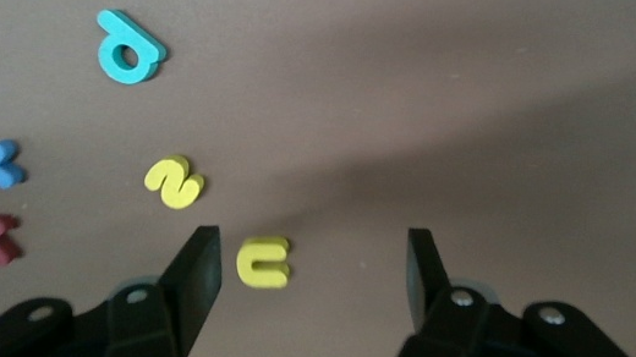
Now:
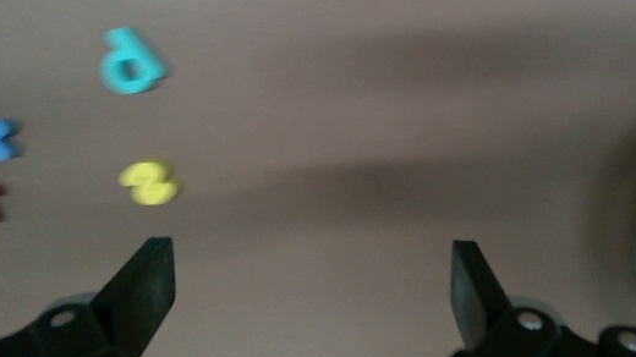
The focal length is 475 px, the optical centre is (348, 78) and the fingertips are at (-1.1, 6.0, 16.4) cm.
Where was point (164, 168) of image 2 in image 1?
[188, 163]
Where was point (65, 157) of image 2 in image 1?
[77, 170]
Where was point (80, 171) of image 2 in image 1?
[96, 184]
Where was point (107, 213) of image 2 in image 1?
[135, 225]
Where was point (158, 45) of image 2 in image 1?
[155, 23]
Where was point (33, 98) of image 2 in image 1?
[30, 110]
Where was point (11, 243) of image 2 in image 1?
[39, 277]
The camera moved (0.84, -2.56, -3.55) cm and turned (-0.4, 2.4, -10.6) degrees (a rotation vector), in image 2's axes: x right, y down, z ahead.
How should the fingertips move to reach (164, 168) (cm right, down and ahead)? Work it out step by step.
In image 1: (188, 163)
Lens distortion: small
With the camera's turn undone = (188, 163) rotated by (0.4, -2.4, 10.6) degrees = (153, 128)
Shift in y = 128 − 168 = -40 px
Pixels from centre = 128 − 78 = 50 px
Depth = (focal length × move down − pixels from centre × move ahead) ÷ shift = (475 × (-2.56) − 50 × (-3.55)) ÷ (-40) = (-1216 − (-177.5)) ÷ (-40) = -1038.5 ÷ (-40) = 26.0 cm
Right of the camera = (x − centre x) × depth ÷ focal length = (164 − 348) × 26.0 ÷ 475 = -10.1 cm
Down from the camera = (y − centre y) × depth ÷ focal length = (168 − 78) × 26.0 ÷ 475 = 4.9 cm
From the fingertips = (right, down, depth) − fingertips = (-10.1, 4.9, 26.0) − (-1.1, 6.0, 16.4) = (-9.0, -1.1, 9.6) cm
Is that point where the fingertips would close? no
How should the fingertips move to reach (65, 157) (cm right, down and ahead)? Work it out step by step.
In image 1: (77, 170)
Lens distortion: small
With the camera's turn undone = (77, 170) rotated by (0.4, -2.4, 10.6) degrees = (38, 114)
Shift in y = 114 − 157 = -43 px
Pixels from centre = 114 − 78 = 36 px
Depth = (focal length × move down − pixels from centre × move ahead) ÷ shift = (475 × (-2.56) − 36 × (-3.55)) ÷ (-43) = (-1216 − (-127.8)) ÷ (-43) = -1088.2 ÷ (-43) = 25.3 cm
Right of the camera = (x − centre x) × depth ÷ focal length = (65 − 348) × 25.3 ÷ 475 = -15.1 cm
Down from the camera = (y − centre y) × depth ÷ focal length = (157 − 78) × 25.3 ÷ 475 = 4.2 cm
From the fingertips = (right, down, depth) − fingertips = (-15.1, 4.2, 25.3) − (-1.1, 6.0, 16.4) = (-14.0, -1.8, 8.9) cm
Is that point where the fingertips would close? no
